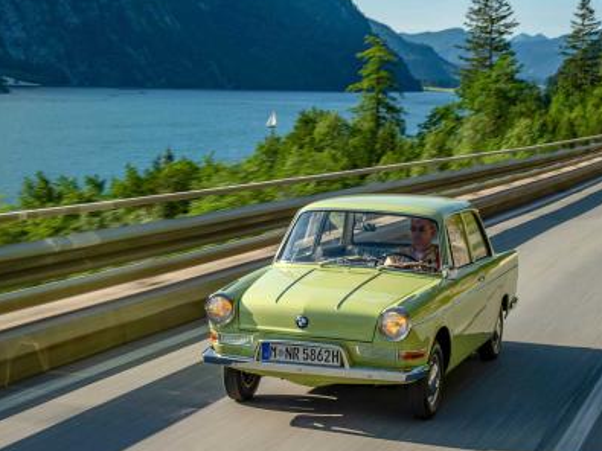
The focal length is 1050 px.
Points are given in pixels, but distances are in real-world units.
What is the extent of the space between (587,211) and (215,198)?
7884 millimetres

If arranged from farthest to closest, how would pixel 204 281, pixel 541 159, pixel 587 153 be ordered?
pixel 587 153
pixel 541 159
pixel 204 281

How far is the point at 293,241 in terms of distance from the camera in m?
7.46

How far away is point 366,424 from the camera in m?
6.49

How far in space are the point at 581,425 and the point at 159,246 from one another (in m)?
4.96

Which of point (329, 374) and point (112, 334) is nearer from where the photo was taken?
point (329, 374)

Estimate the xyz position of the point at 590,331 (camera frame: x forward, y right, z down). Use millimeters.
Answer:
(9526, 2625, 960)

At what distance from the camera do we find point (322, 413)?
22.0ft

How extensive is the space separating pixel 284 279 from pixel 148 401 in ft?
3.92

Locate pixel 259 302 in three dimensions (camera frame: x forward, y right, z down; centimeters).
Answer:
(654, -25, 48)

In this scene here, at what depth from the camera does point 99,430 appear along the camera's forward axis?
245 inches

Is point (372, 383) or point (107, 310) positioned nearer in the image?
point (372, 383)

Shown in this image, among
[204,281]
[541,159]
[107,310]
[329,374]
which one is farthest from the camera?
[541,159]

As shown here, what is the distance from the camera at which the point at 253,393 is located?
23.0ft

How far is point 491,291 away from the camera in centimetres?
803

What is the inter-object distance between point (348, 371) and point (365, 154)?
163 ft

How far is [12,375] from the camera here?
284 inches

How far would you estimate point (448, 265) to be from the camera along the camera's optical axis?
7.17m

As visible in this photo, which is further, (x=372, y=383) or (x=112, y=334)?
(x=112, y=334)

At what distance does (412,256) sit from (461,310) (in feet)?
1.63

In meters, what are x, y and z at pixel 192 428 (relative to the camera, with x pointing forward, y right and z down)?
(6.33, -0.65, 1.22)

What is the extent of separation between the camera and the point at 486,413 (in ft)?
22.3

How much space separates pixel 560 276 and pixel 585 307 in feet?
6.67
